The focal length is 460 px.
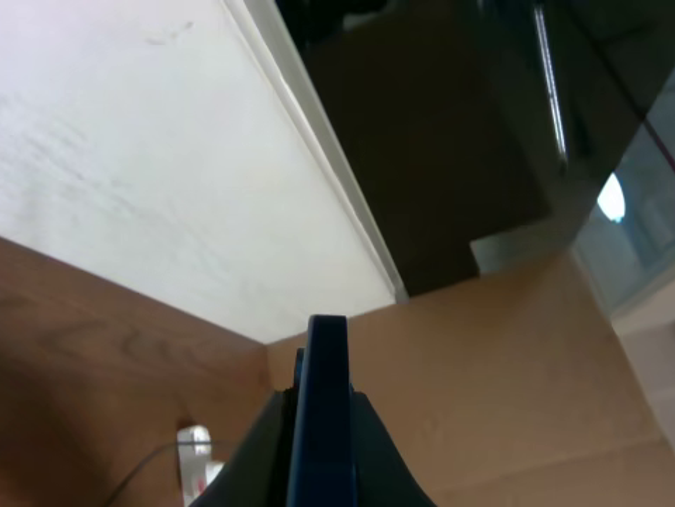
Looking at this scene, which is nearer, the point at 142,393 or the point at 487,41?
the point at 487,41

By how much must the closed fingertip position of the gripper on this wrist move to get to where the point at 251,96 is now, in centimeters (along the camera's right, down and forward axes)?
(-7.3, -17.3, 30.8)

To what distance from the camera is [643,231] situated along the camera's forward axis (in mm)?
3029

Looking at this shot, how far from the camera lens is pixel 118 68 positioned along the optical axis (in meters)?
0.345

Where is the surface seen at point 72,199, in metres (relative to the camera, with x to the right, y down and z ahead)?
(-0.281, -0.057, 0.472)

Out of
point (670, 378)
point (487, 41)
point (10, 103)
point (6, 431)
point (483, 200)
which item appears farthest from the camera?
point (670, 378)

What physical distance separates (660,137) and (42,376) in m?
3.585

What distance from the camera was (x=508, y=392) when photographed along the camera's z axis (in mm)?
954

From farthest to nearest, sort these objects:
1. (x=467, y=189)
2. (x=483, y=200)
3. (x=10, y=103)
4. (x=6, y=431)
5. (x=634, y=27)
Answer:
1. (x=483, y=200)
2. (x=467, y=189)
3. (x=634, y=27)
4. (x=6, y=431)
5. (x=10, y=103)

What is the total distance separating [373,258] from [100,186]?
483 millimetres

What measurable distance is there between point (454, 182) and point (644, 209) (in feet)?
9.632

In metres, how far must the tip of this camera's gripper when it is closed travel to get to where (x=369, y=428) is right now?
0.023

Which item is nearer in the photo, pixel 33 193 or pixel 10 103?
pixel 10 103

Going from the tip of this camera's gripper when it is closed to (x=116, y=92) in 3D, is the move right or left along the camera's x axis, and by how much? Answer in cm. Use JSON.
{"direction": "left", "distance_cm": 17.6}

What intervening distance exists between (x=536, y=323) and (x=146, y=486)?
2.607ft

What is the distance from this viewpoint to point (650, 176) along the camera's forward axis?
3024mm

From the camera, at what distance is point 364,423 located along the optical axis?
7.7cm

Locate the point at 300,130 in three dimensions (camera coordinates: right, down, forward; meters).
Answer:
(-0.038, -0.125, 0.464)

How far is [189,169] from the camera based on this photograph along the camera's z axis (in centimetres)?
47.3

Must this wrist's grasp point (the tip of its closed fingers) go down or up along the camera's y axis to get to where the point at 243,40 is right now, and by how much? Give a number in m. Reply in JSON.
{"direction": "up", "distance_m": 0.198}

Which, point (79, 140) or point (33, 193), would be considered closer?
point (79, 140)

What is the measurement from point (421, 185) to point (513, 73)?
216mm

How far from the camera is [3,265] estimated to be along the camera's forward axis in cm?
48.8

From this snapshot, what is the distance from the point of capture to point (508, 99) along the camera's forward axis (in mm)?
594

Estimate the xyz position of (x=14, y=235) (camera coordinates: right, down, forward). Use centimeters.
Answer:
(-36.7, -2.0, 50.3)

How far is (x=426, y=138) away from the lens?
2.047 ft

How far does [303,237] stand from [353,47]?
28.6 centimetres
